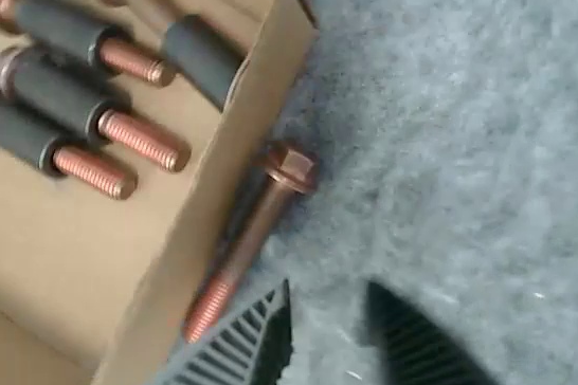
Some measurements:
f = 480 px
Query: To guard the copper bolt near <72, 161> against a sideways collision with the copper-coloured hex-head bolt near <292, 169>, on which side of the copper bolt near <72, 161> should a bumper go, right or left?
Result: Right
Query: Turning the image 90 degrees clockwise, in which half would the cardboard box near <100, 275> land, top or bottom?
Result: Top
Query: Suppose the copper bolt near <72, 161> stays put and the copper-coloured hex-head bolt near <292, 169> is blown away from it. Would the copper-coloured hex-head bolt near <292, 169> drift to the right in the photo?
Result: Yes
